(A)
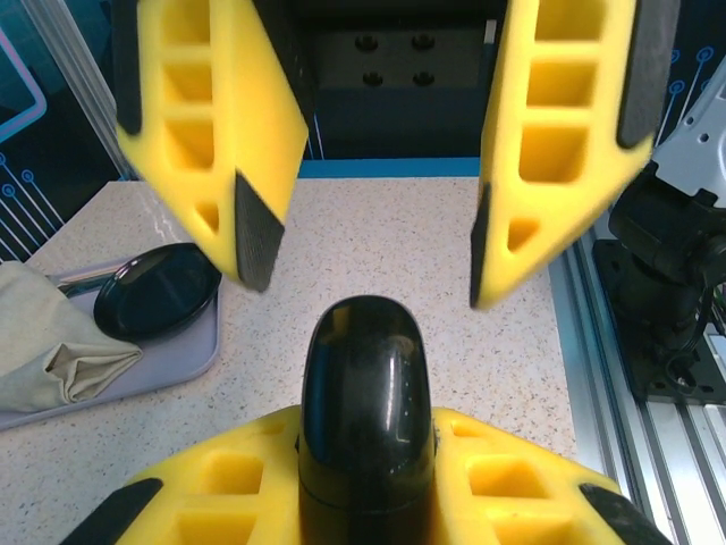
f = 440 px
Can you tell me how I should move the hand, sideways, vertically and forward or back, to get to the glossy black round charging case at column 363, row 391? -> 0.0 inches to the left; 1.2 inches up; 0.8 inches back.
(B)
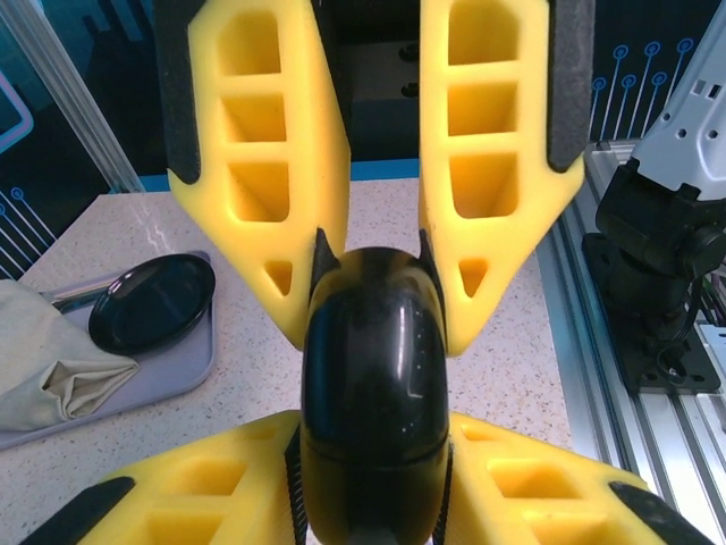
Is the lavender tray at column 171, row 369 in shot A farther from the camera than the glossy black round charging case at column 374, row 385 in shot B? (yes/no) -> Yes.
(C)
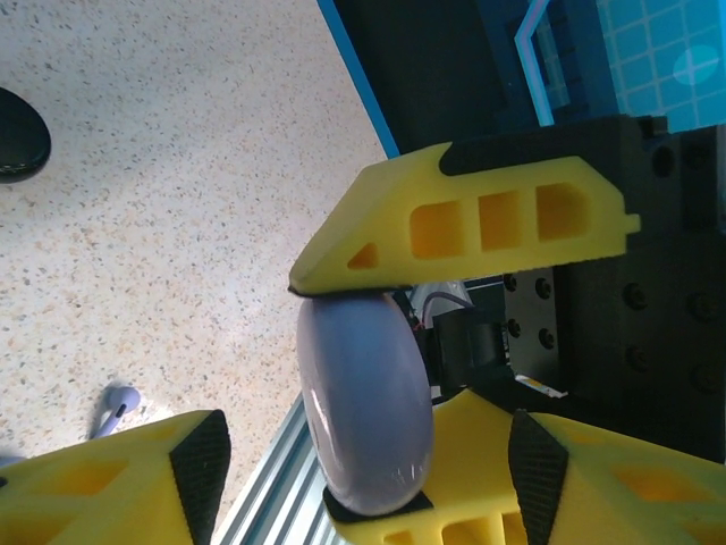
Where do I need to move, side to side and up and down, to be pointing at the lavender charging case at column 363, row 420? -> 0.0 inches to the left; 0.6 inches up.
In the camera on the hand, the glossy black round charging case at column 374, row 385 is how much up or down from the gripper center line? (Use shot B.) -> 1.2 inches up.
